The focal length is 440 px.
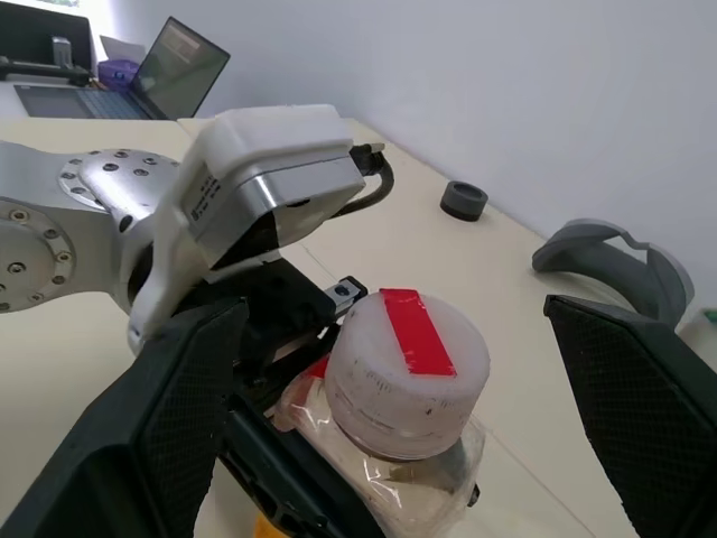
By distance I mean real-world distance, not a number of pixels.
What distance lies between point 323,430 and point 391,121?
30.14 inches

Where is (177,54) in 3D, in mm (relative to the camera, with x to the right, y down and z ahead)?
(-368, -443, 897)

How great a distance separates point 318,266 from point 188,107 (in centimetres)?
60.8

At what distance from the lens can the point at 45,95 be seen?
0.83m

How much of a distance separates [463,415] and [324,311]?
64 millimetres

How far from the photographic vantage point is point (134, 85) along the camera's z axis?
94.3cm

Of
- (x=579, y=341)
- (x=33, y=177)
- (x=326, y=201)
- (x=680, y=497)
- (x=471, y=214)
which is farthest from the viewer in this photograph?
(x=471, y=214)

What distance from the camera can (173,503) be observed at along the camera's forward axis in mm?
64

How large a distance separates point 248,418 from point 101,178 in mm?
118

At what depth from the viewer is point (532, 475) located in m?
0.31

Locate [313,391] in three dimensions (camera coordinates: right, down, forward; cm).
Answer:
(-1.2, 3.4, 12.2)

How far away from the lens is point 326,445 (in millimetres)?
110

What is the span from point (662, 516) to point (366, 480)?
0.06 m

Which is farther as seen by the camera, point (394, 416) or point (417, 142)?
point (417, 142)

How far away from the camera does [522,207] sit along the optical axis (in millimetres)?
681

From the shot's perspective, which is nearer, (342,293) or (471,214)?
(342,293)

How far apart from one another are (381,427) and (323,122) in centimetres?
7.7

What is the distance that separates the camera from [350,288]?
0.18 m

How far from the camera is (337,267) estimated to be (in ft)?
1.48

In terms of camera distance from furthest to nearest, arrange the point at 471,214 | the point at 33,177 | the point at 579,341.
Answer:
1. the point at 471,214
2. the point at 33,177
3. the point at 579,341

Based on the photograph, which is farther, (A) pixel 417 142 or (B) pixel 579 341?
(A) pixel 417 142

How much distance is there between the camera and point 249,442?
11.6 cm

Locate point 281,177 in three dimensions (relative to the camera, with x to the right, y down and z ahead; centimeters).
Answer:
(-1.7, -2.2, 10.4)
